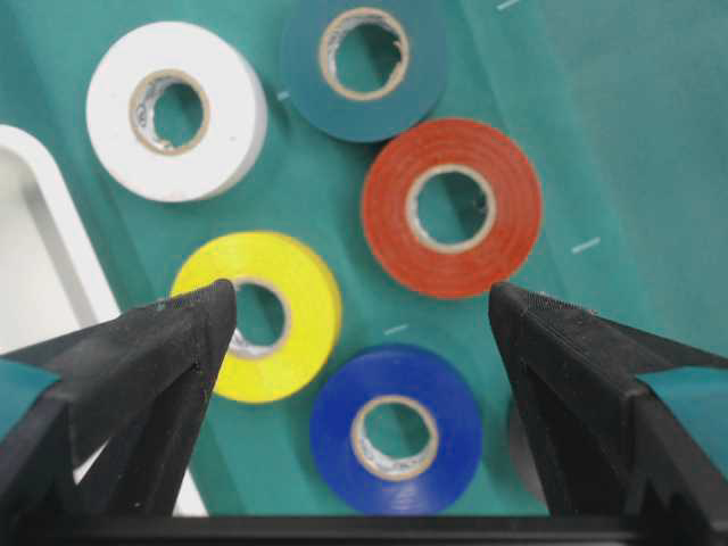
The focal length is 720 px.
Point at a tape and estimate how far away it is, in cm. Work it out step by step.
Pixel: (160, 56)
Endpoints: (87, 112), (266, 112)
Apparent size = 266 - 87 = 179 px
Real size ~ 7.9 cm
Depth = focal length * real size / apparent size = 720 * 7.9 / 179 = 31.8 cm
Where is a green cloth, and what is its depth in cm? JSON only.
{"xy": [607, 90], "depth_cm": 30.9}
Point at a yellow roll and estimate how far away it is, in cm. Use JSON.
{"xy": [276, 262], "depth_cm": 31.5}
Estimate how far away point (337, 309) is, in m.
0.321
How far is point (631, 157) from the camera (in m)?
0.310
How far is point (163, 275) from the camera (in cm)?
34.3
